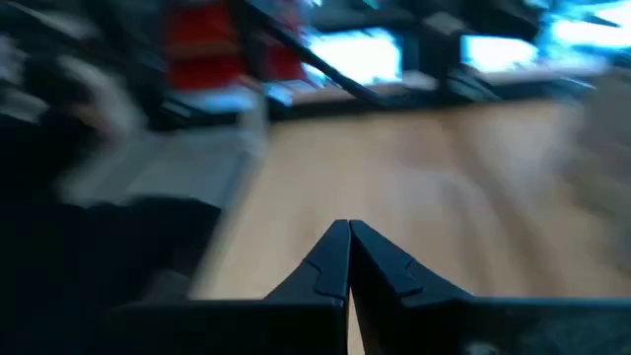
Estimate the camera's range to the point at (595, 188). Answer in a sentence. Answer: From where the picture was taken, the point at (595, 188) is about 0.367 m away.
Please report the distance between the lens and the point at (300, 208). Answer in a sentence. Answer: The estimated depth of the point at (300, 208) from the camera is 0.461 m.
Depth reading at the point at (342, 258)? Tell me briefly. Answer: The point at (342, 258) sits 0.075 m from the camera.
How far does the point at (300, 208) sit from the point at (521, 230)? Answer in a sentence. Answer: The segment joining the point at (521, 230) and the point at (300, 208) has a length of 0.281 m.
